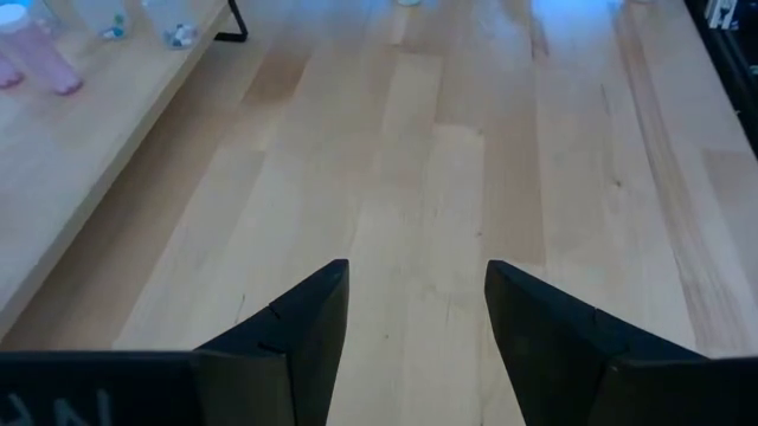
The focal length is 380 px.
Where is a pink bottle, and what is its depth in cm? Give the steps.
Location: (25, 37)
Opposite edges: (22, 61), (49, 39)
Apparent size = √((49 - 22)² + (61 - 39)²) = 35 px
Actual size ≈ 2.5 cm
Distance from the camera = focal length × actual size / apparent size = 380 × 2.5 / 35 = 27.1 cm
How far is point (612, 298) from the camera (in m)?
0.263
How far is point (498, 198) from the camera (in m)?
0.309
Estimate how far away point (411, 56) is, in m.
0.409
